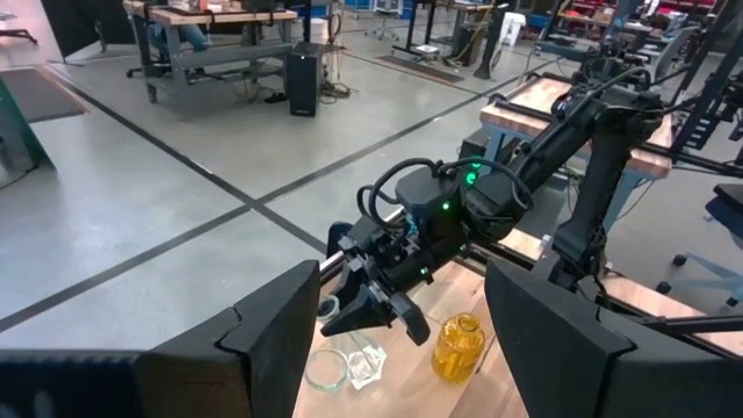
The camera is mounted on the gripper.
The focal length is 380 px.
Input: For the yellow vase, is its width over 10 centimeters? Write 1 for yes and 0 for no.
Output: 0
Input: Please tell me how long the yellow vase is.
Output: about 10.0 centimeters
Input: i need the depth for the yellow vase
Output: about 49.5 centimeters
